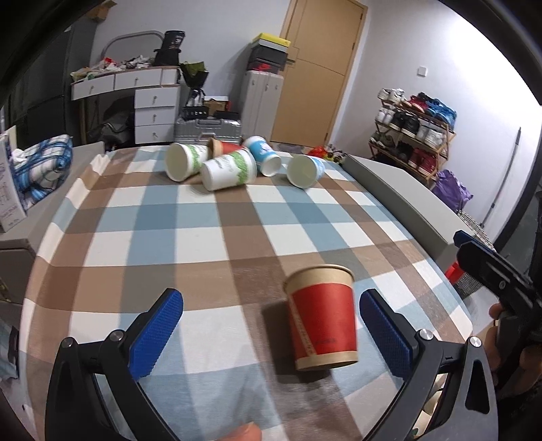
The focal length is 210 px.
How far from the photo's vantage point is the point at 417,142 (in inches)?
45.17

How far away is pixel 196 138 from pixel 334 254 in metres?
1.32

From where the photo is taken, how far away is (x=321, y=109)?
2026mm

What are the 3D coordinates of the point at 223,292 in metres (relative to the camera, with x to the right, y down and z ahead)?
(-0.049, 0.063, 0.206)

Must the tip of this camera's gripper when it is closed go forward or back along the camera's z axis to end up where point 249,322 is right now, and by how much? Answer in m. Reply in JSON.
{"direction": "forward", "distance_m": 0.057}

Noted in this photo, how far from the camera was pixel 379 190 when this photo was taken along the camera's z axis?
49.6 centimetres

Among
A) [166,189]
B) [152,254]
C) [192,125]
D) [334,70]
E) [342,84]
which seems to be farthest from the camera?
[342,84]

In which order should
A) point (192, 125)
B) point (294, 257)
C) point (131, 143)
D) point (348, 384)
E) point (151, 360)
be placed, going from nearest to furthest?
point (151, 360) < point (348, 384) < point (294, 257) < point (192, 125) < point (131, 143)

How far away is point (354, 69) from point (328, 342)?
8.781 feet

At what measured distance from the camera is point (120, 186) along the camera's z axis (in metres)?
0.30

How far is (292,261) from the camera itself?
0.26 m

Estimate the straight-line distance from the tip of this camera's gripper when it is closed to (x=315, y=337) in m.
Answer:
0.06

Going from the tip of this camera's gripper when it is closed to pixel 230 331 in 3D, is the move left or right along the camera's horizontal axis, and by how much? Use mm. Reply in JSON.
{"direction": "left", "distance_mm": 37}

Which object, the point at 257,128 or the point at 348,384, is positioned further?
the point at 257,128

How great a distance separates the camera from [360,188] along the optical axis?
527 mm

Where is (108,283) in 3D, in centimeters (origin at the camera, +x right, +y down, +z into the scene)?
(-17.6, 5.5, 17.0)

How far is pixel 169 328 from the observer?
87 millimetres

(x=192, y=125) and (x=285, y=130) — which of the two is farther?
(x=285, y=130)

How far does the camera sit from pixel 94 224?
222 mm

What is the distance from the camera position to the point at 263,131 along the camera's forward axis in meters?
1.58

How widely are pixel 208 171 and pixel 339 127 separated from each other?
95.33 inches

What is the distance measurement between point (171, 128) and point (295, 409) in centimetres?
172.4

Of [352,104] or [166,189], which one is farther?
[352,104]

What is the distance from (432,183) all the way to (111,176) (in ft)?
5.50

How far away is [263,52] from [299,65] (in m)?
0.61

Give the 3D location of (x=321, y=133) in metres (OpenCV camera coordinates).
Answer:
(0.606, -1.177, 2.241)

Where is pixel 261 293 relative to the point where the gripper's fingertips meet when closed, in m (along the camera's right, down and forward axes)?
(-0.010, 0.031, 0.086)
